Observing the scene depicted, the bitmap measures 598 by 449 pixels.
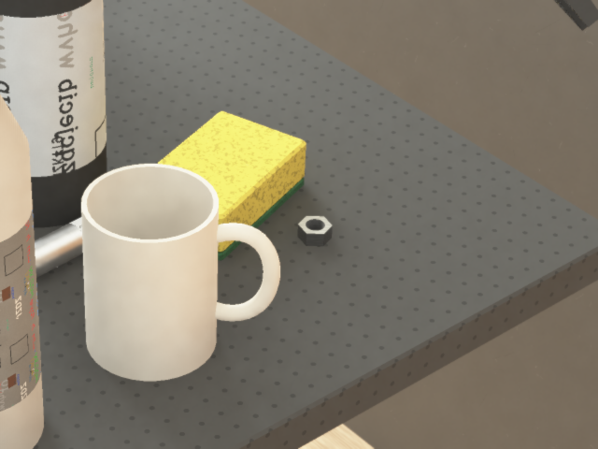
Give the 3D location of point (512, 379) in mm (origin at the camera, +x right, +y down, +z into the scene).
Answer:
(224, 162, 1955)

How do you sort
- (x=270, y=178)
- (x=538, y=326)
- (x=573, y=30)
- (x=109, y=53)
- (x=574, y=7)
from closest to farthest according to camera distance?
(x=574, y=7) → (x=270, y=178) → (x=109, y=53) → (x=573, y=30) → (x=538, y=326)

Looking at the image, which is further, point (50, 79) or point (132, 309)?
point (50, 79)

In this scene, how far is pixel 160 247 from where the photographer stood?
1.033 m

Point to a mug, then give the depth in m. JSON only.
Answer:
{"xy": [162, 280], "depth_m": 1.046}

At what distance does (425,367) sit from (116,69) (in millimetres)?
371

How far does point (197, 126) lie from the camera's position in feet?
4.300

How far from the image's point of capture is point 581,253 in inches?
47.50

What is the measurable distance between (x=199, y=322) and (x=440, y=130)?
31.2cm

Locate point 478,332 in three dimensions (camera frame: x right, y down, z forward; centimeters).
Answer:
(11.2, 6.7, 116.1)

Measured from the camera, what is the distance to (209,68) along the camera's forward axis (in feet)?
4.511

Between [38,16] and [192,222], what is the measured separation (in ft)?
0.507

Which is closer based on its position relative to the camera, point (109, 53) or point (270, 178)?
point (270, 178)

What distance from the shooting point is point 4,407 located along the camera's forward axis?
100.2cm

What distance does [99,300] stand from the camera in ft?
3.504

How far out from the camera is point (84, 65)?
115.4 cm

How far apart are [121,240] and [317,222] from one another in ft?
0.687

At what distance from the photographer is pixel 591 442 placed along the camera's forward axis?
1892mm
